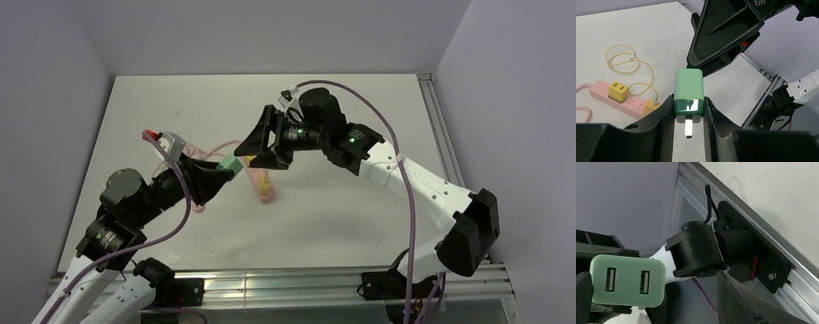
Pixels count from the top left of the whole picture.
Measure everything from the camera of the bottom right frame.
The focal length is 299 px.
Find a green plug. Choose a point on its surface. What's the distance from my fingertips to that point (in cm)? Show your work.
Where the fingertips would meet: at (653, 276), depth: about 14.9 cm
Green plug: at (627, 281), depth: about 15.6 cm
Ahead = object depth - fingertip depth = 15.6 - 14.9 = 0.7 cm
Right of the fingertips: about -1.3 cm
Down from the fingertips: about 0.3 cm
Distance = sqrt(ahead^2 + right^2 + down^2) = sqrt(0.7^2 + (-1.3)^2 + 0.3^2) = 1.5 cm
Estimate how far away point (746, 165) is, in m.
0.517
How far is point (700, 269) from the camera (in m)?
0.459
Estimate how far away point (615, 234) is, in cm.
79.2
